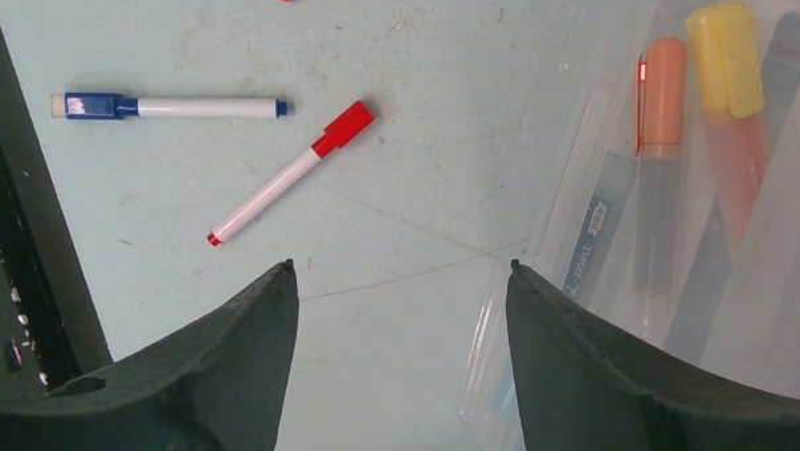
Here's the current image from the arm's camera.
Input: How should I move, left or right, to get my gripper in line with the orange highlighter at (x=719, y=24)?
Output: right
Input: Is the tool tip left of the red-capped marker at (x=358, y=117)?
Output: no
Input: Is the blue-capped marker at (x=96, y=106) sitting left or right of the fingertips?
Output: left
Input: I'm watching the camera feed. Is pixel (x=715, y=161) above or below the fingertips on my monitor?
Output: above
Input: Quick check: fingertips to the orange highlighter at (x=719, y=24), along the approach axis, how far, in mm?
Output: roughly 110 mm
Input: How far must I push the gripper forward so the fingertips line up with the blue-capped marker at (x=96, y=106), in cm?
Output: roughly 13.0 cm
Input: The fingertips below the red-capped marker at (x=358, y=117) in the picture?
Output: yes
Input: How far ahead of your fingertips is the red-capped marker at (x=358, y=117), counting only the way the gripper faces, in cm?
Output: roughly 13.6 cm
